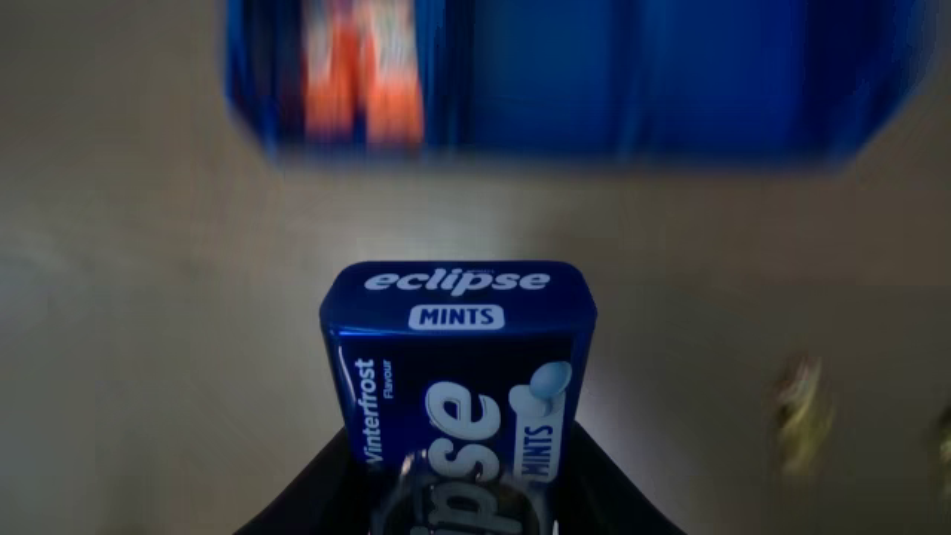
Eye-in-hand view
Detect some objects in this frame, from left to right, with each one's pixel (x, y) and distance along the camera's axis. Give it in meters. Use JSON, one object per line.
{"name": "orange and white package", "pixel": [332, 36], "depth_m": 0.261}
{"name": "orange and white package", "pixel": [390, 83], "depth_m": 0.264}
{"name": "blue plastic bin", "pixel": [621, 79], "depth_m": 0.274}

